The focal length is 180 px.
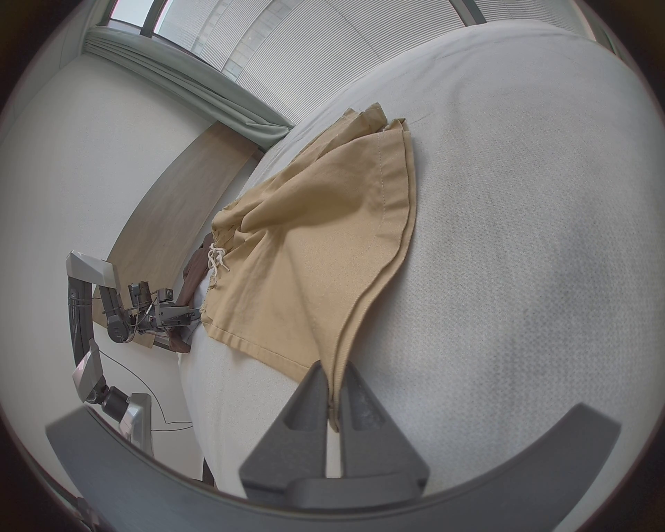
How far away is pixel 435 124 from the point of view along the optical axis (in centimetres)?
11.7

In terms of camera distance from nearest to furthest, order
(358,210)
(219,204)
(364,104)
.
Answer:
(358,210), (364,104), (219,204)

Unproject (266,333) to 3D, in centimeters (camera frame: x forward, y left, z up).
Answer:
(14.1, 5.5, -5.6)

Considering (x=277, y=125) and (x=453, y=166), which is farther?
(x=277, y=125)

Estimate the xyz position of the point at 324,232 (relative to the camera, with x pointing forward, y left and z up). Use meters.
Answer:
(0.138, 0.006, 0.026)

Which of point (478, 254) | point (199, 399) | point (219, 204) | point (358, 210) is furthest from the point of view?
point (219, 204)

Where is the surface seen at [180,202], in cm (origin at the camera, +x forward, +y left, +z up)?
(79.7, 85.3, 36.0)

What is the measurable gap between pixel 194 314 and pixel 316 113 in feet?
2.92

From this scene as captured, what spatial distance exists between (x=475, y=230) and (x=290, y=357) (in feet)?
0.43

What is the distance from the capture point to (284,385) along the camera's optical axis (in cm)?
11.2

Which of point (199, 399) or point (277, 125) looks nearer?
point (199, 399)

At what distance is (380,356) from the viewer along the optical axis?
0.256 feet

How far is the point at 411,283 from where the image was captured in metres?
0.08

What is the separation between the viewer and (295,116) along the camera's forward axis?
1033 millimetres

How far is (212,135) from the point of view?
93.5 cm

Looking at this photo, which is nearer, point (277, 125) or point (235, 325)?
point (235, 325)

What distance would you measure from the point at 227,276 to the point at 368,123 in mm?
333

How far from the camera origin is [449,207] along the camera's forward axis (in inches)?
3.30

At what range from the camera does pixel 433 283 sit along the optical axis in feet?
0.25

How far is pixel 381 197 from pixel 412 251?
0.138 ft

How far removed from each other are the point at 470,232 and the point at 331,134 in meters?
0.31

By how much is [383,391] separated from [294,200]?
0.16 metres

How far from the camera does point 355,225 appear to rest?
12.0 centimetres
